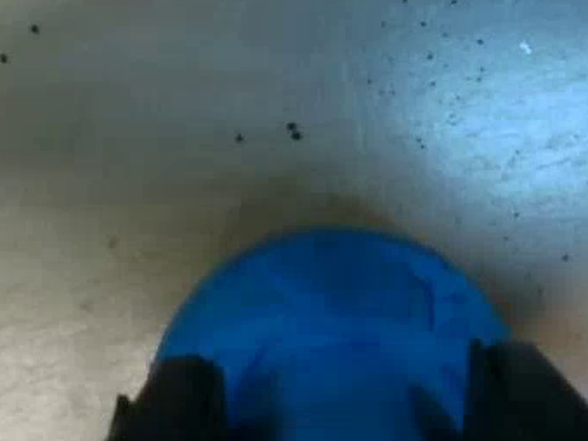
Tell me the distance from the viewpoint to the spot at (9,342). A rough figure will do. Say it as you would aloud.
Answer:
sixteen centimetres
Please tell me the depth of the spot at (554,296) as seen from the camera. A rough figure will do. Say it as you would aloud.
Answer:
sixteen centimetres
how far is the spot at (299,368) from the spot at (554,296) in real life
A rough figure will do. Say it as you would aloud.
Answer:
six centimetres
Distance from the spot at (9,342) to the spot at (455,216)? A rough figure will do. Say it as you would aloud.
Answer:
seven centimetres
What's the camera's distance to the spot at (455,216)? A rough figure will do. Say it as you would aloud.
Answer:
sixteen centimetres
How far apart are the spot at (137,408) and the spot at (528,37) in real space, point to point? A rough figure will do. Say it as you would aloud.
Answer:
eight centimetres
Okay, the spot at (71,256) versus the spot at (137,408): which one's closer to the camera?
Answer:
the spot at (137,408)
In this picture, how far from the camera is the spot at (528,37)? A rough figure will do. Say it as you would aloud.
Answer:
fifteen centimetres
